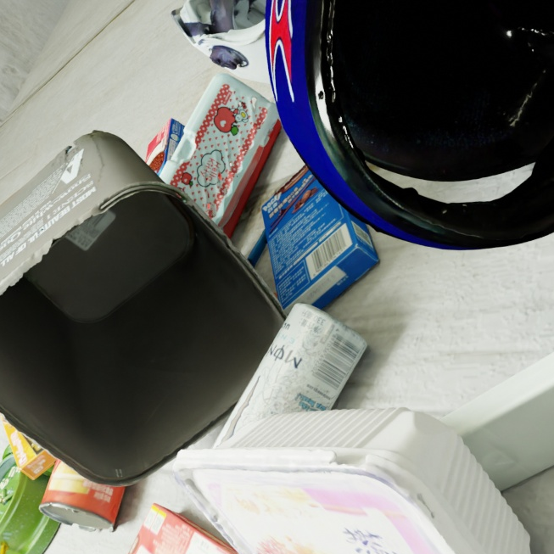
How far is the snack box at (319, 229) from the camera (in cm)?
65.1
